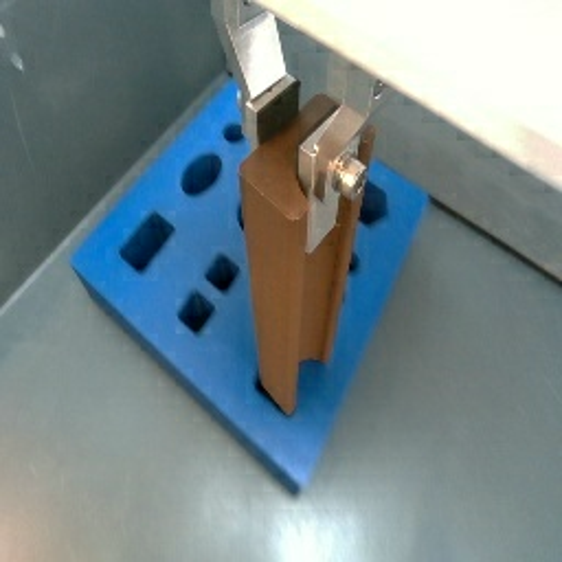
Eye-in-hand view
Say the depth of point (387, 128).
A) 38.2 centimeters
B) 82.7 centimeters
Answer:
A
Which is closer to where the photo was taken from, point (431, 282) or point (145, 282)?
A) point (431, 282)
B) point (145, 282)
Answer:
B
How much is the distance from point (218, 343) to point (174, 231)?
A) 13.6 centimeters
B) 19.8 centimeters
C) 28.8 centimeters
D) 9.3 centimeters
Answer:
D
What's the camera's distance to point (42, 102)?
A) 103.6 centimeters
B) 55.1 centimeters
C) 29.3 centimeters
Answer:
C
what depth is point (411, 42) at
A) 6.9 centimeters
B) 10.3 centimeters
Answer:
A
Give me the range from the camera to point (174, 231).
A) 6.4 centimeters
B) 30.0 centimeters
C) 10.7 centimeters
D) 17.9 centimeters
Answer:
B
